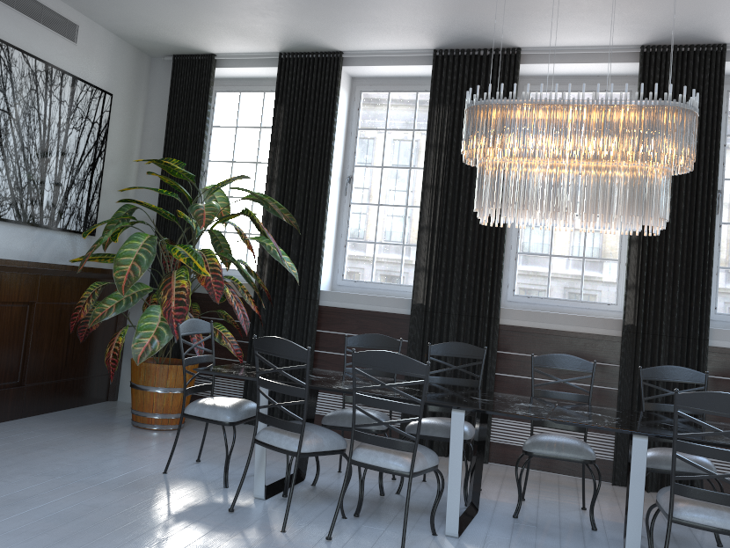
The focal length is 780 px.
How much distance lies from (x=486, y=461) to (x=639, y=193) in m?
2.83

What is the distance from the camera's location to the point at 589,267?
637 cm

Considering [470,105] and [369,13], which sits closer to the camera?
[470,105]

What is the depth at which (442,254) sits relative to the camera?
250 inches

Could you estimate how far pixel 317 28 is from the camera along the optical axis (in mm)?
6183

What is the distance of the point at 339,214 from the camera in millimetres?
7112

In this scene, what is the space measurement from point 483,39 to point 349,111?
1.55m

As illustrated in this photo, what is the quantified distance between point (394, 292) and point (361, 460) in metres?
3.07

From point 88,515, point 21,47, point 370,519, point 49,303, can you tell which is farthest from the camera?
point 49,303

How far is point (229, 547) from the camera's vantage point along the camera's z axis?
12.0 ft

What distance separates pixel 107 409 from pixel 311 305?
2024 mm

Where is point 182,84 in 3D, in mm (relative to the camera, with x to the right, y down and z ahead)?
(-1726, -1787, 7259)

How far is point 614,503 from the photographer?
17.3 ft

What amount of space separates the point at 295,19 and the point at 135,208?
2086mm

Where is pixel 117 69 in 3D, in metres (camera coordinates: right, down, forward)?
(-2.24, -1.85, 6.94)

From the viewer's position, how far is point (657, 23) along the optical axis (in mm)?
5419

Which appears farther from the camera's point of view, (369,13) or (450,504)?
(369,13)

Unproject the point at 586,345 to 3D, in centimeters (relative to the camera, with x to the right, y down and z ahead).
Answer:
(169, 54, 601)

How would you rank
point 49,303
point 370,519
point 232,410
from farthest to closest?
1. point 49,303
2. point 232,410
3. point 370,519

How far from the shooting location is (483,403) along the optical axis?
4.25m

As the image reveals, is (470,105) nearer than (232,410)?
Yes

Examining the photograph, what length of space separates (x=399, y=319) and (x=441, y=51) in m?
2.26

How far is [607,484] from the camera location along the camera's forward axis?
19.2 feet
